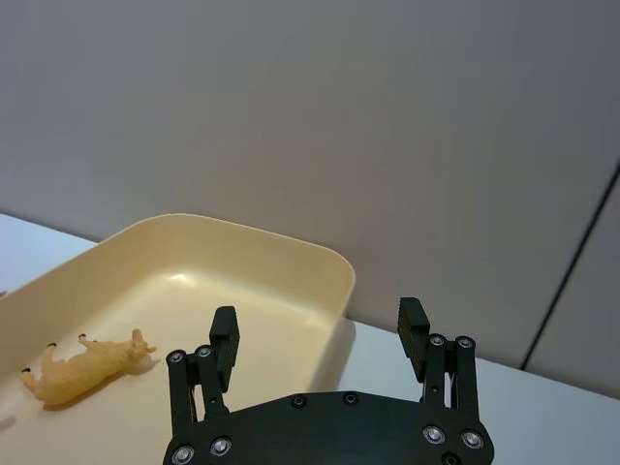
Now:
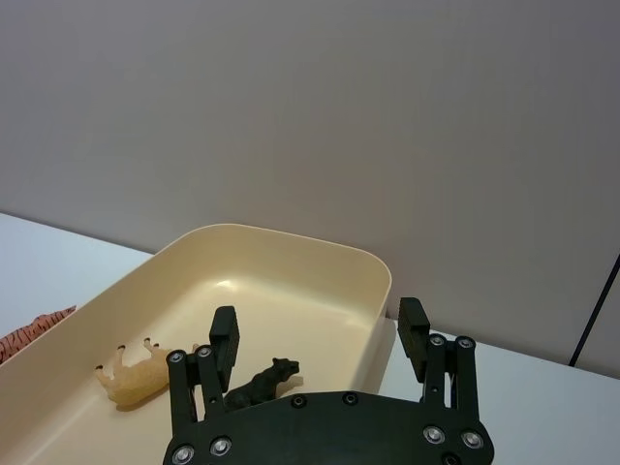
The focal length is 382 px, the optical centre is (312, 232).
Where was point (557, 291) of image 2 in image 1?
[514, 295]
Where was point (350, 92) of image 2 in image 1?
[324, 82]
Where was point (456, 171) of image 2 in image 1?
[425, 171]
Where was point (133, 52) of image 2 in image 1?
[91, 19]
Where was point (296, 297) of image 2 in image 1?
[254, 295]
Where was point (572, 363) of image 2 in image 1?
[523, 367]
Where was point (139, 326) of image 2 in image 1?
[77, 319]
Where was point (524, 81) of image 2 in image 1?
[496, 86]
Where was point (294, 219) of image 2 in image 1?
[257, 212]
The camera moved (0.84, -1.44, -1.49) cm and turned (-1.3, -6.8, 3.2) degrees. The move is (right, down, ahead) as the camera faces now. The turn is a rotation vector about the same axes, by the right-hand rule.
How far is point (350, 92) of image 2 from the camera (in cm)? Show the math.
In image 1: (324, 82)
Lens distortion: small
Corrected for the turn = (324, 82) rotated by (1.3, 6.8, -3.2) degrees = (361, 69)
Disparity in y = 69 - 92 = -23 px
Pixels from centre = 69 - 232 = -163 px
Depth = (focal length × move down - pixels from centre × move ahead) / disparity = (382 × (-1.44) - (-163) × (-1.49)) / (-23) = (-550.08 - 242.87) / (-23) = -792.95 / (-23) = 34.5 cm
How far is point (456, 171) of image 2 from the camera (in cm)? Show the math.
In image 1: (425, 171)
Lens distortion: small
Corrected for the turn = (425, 171) rotated by (1.3, 6.8, -3.2) degrees = (473, 151)
Disparity in y = 151 - 171 = -20 px
Pixels from centre = 151 - 232 = -81 px
Depth = (focal length × move down - pixels from centre × move ahead) / disparity = (382 × (-1.44) - (-81) × (-1.49)) / (-20) = (-550.08 - 120.69) / (-20) = -670.77 / (-20) = 33.5 cm
